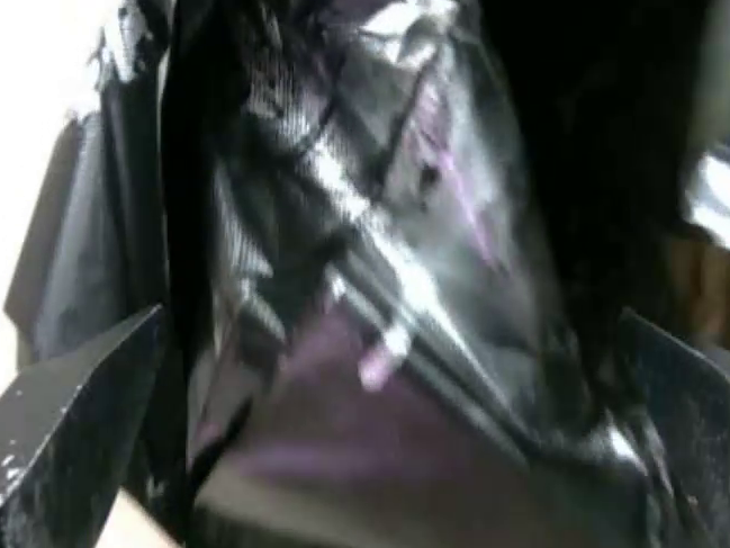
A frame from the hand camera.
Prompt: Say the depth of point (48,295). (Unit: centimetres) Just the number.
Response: 14.3

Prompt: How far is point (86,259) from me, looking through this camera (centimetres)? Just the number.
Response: 14.6

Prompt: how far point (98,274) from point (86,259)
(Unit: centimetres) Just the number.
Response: 0.4

